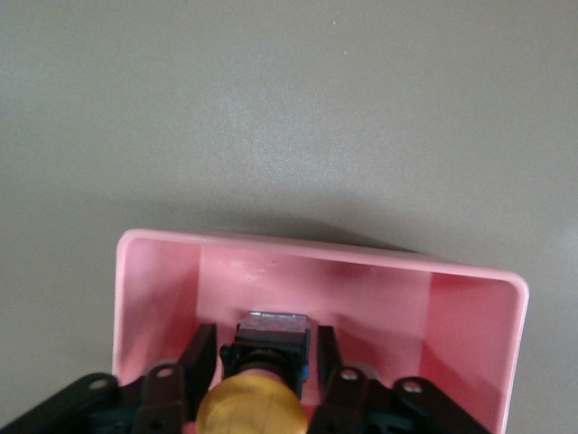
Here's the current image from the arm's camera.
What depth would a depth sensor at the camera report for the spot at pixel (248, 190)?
About 0.192 m.

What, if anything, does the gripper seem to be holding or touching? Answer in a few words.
Apparently a small black item with a clear top

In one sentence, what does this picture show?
A robot gripper with black fingers and a round yellow part is over a pink bin on a plain grey surface, with a small black item with a clear top between the fingers.

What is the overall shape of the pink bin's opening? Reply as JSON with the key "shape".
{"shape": "rectangle with rounded corners"}

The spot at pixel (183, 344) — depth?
About 0.184 m.

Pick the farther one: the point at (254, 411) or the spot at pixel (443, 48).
The spot at pixel (443, 48).

